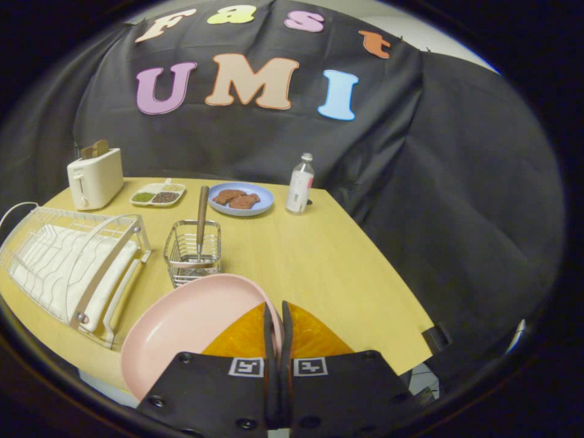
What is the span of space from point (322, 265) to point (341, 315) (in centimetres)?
14.2

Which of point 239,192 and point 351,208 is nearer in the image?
point 239,192

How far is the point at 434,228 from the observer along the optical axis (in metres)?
0.677

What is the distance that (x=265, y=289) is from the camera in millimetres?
335

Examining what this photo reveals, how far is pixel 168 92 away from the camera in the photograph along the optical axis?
540 millimetres

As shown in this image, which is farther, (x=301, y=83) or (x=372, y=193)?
(x=372, y=193)

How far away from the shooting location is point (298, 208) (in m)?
0.588

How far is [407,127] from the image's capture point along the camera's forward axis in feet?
2.481

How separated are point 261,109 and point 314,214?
1.728ft

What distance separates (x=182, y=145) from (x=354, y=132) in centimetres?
74.7

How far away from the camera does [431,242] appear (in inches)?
26.83

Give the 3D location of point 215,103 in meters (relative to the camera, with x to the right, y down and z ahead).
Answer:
(-0.296, -0.539, 0.631)

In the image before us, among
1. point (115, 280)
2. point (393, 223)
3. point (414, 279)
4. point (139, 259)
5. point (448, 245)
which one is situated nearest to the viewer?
point (115, 280)

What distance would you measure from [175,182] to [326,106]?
0.720 metres

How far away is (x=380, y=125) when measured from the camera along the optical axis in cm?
77.8

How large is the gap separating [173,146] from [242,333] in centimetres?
87.6

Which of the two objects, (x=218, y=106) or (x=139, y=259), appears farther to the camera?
(x=218, y=106)

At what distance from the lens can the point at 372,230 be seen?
1.001 meters

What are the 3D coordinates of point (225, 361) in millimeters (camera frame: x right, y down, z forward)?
(-27, 69, 60)

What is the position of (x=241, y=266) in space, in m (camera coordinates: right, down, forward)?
(-0.099, 0.109, 0.377)

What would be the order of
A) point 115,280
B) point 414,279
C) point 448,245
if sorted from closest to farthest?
point 115,280
point 448,245
point 414,279

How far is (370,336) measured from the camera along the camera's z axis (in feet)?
0.885

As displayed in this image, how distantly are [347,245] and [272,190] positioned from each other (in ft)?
1.249
